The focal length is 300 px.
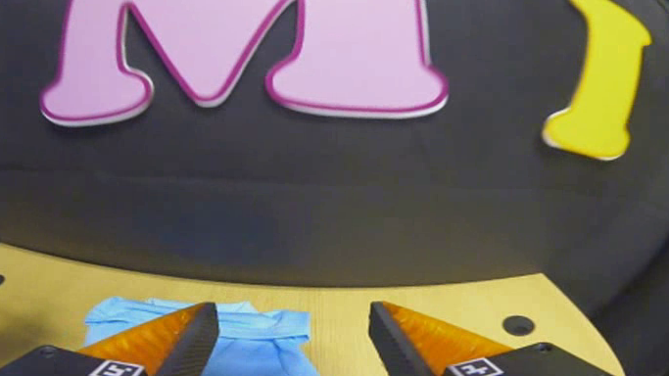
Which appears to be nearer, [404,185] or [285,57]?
[285,57]

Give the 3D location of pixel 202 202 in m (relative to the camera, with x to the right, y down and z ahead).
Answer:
(-0.141, 0.016, 0.296)

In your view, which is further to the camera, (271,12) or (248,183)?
(248,183)

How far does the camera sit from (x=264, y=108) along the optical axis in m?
0.239

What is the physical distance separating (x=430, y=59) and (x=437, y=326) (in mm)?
229

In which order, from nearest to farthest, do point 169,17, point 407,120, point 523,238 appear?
point 169,17
point 407,120
point 523,238

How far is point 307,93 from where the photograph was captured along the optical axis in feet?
0.771

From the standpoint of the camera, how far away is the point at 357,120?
10.13 inches

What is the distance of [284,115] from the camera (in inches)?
9.70

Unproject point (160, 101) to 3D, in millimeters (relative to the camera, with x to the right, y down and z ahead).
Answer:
(-151, -91, 219)

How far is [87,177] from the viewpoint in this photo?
25.6 cm

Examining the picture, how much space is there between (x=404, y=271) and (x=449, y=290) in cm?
11.4

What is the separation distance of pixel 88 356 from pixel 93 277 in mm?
459

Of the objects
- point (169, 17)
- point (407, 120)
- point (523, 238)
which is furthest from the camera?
point (523, 238)

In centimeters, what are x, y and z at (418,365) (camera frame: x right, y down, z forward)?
(3.3, 6.9, 8.2)

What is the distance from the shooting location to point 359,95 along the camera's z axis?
241mm

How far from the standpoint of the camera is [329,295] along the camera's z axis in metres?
0.418

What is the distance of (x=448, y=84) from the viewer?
240mm

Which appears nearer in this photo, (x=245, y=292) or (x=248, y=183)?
(x=248, y=183)

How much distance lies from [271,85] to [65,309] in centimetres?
47.2

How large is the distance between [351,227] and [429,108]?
0.569 ft

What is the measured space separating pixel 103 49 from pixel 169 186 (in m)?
0.184

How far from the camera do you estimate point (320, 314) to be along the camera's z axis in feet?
1.241
